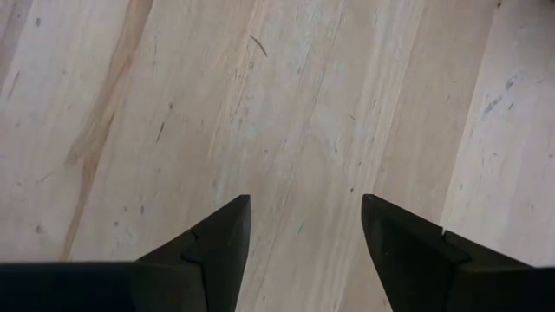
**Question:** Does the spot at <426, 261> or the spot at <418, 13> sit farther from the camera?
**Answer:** spot at <418, 13>

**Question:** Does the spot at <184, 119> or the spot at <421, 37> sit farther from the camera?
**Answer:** spot at <421, 37>

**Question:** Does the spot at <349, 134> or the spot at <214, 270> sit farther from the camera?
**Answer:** spot at <349, 134>

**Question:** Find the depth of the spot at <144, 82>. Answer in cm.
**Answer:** 13.6

